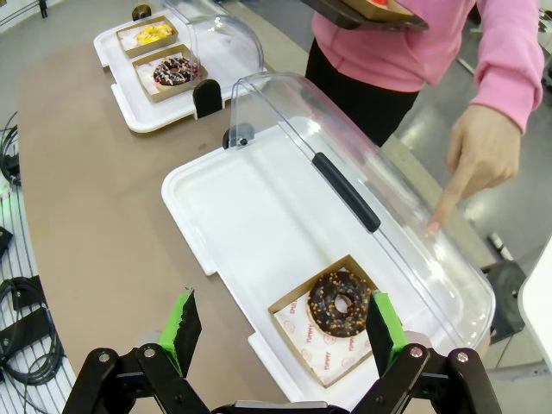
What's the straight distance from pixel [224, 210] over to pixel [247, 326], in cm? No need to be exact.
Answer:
It comes to 18 cm.
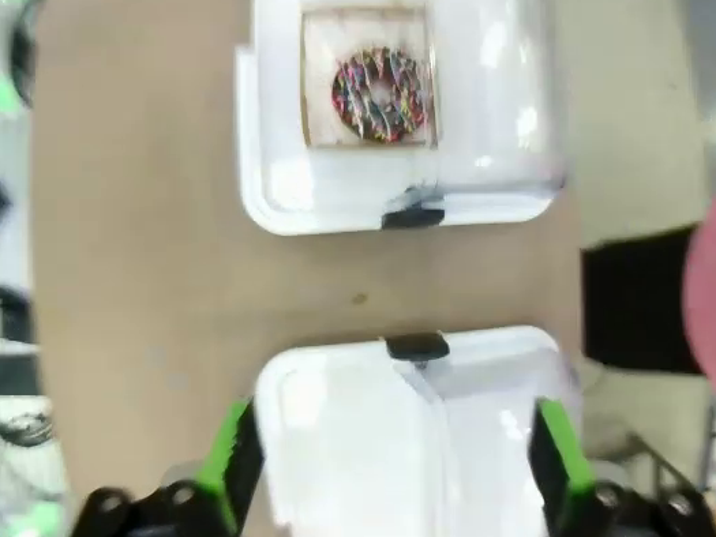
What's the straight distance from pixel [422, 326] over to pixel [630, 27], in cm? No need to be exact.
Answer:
It comes to 150 cm.
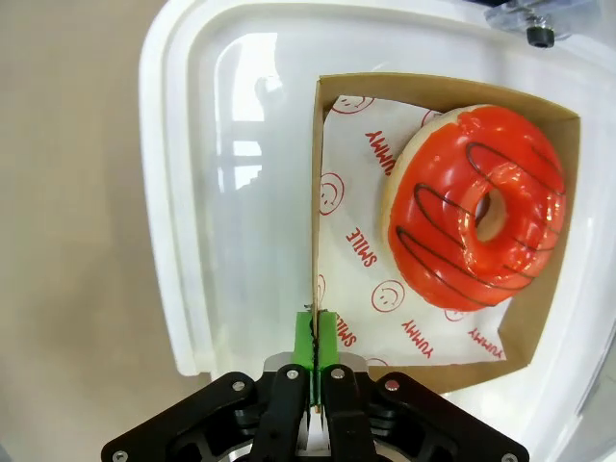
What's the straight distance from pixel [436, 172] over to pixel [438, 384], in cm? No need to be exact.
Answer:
It comes to 11 cm.
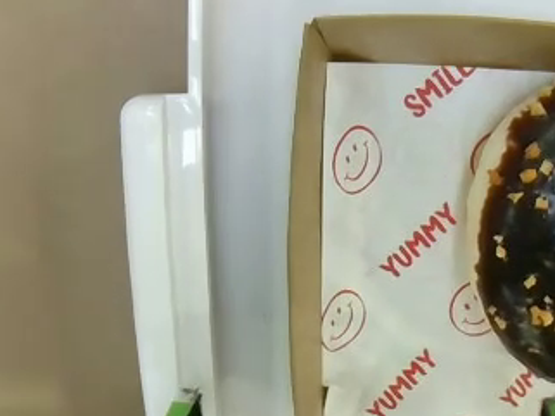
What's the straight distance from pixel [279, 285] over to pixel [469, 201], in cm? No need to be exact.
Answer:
It comes to 6 cm.
